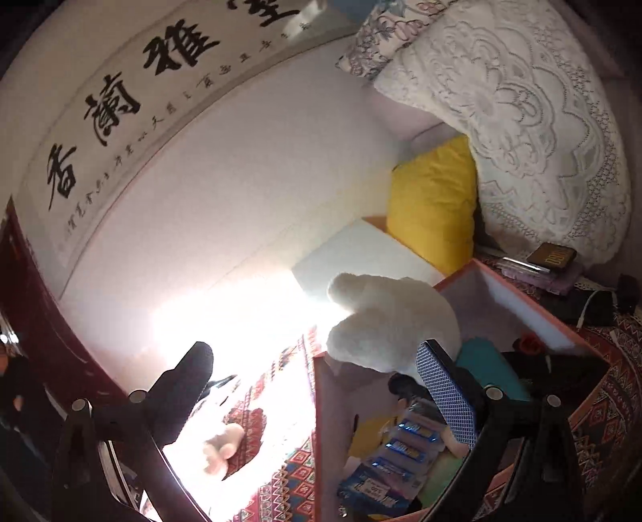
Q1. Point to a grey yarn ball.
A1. I can't tell, because I don't see any grey yarn ball.

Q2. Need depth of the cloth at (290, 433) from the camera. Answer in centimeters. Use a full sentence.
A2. Along the camera's viewing axis, the cloth at (290, 433) is 44.6 cm out.

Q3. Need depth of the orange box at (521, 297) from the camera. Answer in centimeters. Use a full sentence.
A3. The orange box at (521, 297) appears at a camera distance of 23.3 cm.

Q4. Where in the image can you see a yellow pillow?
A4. (433, 200)

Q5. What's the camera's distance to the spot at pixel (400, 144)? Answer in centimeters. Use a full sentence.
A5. The camera's distance to the spot at pixel (400, 144) comes out to 76.9 cm.

